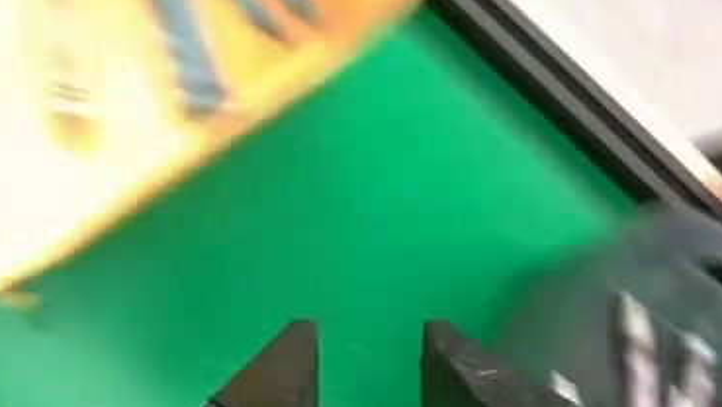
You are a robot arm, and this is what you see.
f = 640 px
Which object has the greater depth, the spot at [300, 400] or the spot at [145, 406]?
A) the spot at [300, 400]
B) the spot at [145, 406]
B) the spot at [145, 406]
Depth to the spot at [584, 357], please.
A) 44.1cm
B) 27.6cm
C) 70.5cm
B) 27.6cm
What's the depth to the spot at [368, 382]?
A) 26.4cm
B) 53.3cm
A) 26.4cm
the depth at the spot at [169, 284]?
A) 52.4cm
B) 108.0cm
C) 25.5cm
D) 222.3cm
C) 25.5cm
distance camera the spot at [701, 304]
A) 26.5cm
B) 9.8cm
C) 6.0cm
D) 16.1cm
A) 26.5cm
I'd like the distance from the camera to the spot at [523, 398].
A) 26.6cm
B) 14.2cm
C) 7.6cm
C) 7.6cm
